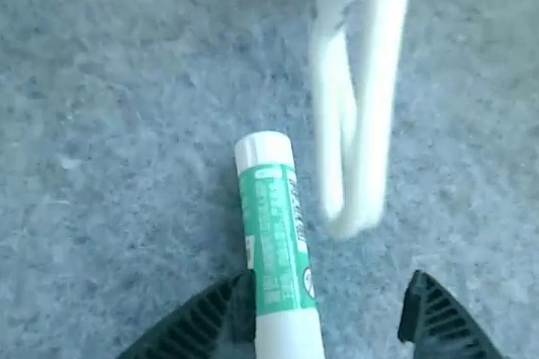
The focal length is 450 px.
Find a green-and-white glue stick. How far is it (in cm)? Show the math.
Location: (278, 257)
Edges: (247, 265), (308, 259)
Apparent size = sqrt((308 - 247)^2 + (265 - 259)^2) = 61 px
Real size: about 1.9 cm
Depth = focal length * real size / apparent size = 450 * 1.9 / 61 = 14.0 cm
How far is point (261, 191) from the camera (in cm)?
14.7
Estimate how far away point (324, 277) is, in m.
0.157
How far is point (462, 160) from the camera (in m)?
0.187
